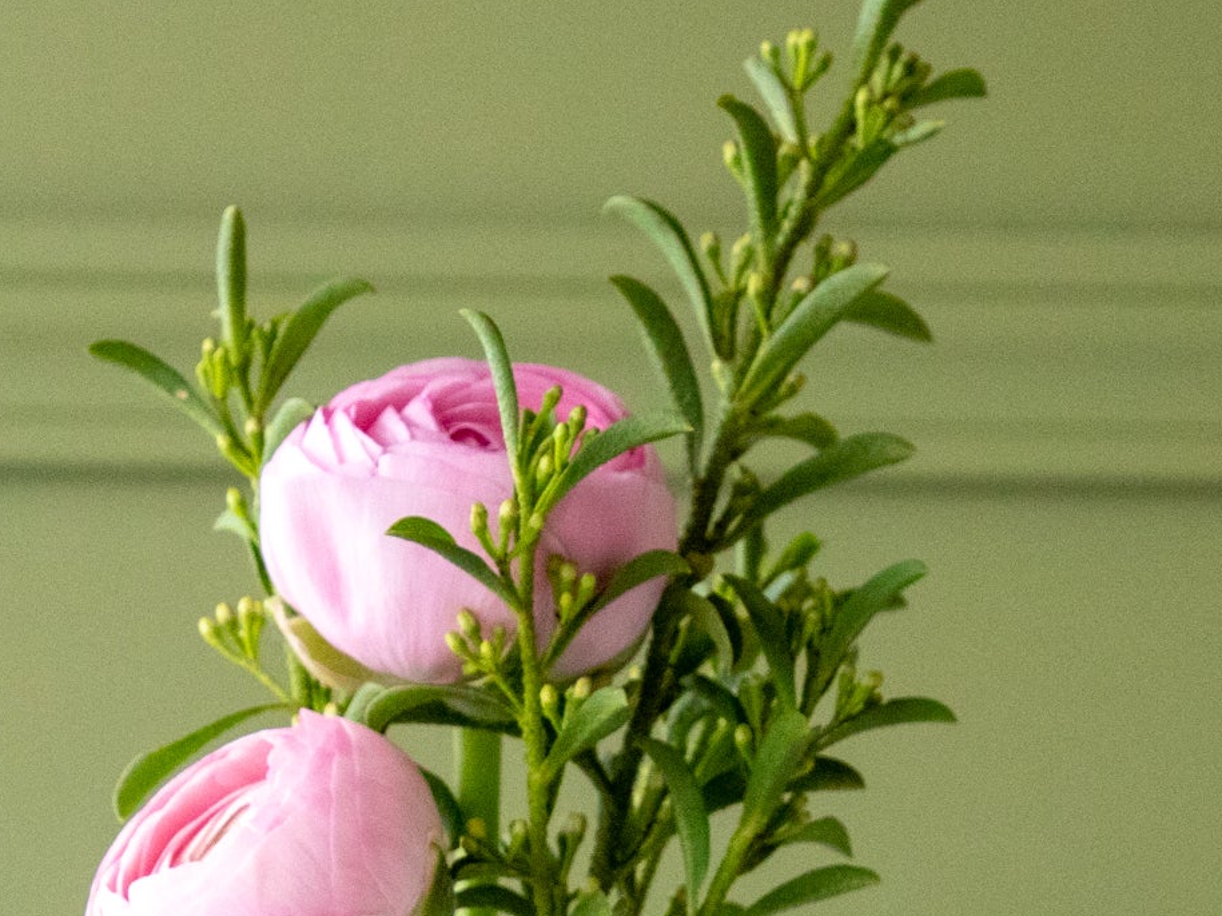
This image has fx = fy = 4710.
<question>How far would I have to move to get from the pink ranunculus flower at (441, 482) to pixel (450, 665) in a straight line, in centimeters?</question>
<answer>2.4 centimeters</answer>
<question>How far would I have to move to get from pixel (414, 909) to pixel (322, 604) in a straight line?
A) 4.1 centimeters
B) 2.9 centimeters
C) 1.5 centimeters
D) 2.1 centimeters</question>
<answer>A</answer>
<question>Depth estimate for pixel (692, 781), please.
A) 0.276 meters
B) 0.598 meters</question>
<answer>B</answer>
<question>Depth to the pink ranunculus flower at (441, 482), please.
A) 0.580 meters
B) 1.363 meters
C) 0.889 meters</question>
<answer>A</answer>
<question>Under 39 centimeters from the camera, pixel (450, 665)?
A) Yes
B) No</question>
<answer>B</answer>
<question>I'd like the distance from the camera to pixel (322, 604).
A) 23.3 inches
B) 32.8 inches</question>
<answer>A</answer>
